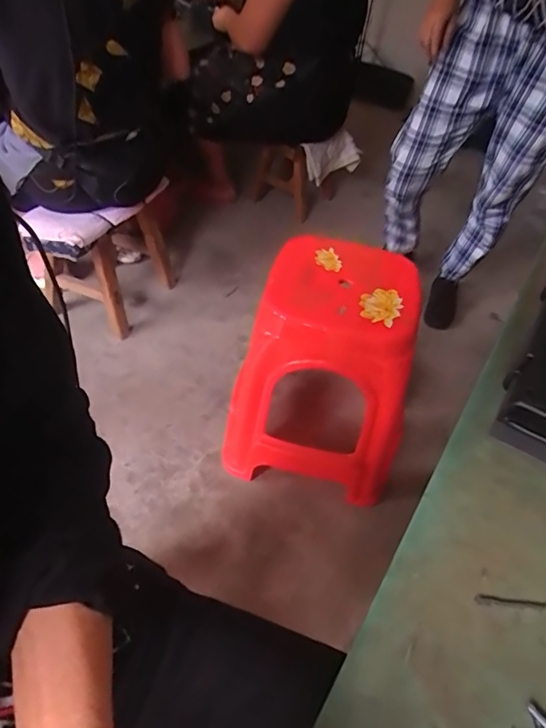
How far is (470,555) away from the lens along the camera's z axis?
46.2 centimetres

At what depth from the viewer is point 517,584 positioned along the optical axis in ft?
1.458

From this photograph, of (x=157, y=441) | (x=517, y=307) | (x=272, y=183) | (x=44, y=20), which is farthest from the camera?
(x=272, y=183)

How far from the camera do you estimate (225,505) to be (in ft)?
3.658

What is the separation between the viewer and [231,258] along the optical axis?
1936mm

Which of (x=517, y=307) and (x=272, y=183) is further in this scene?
(x=272, y=183)

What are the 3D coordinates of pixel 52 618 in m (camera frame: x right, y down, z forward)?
(-0.124, 0.143, 0.276)

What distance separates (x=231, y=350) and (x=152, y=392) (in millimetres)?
265

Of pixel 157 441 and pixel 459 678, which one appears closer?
pixel 459 678

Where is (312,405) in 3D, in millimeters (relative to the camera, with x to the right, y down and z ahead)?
(114, 118, 1414)

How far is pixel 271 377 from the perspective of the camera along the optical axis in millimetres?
1008

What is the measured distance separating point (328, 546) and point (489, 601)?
0.625 m

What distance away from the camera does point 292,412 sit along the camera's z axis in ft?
4.759

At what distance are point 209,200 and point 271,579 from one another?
153.1 cm

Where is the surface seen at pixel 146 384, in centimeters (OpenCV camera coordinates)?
(-35.5, 5.7, 137.9)

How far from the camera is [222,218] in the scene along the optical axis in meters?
2.017

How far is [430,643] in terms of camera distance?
405 millimetres

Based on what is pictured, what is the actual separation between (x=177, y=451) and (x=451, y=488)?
33.04 inches

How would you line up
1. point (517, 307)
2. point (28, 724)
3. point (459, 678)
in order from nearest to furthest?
point (28, 724) → point (459, 678) → point (517, 307)

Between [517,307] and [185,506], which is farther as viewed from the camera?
[185,506]

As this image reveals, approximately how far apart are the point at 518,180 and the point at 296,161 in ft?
3.173

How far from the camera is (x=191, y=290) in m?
1.677

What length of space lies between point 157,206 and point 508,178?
1.302 metres
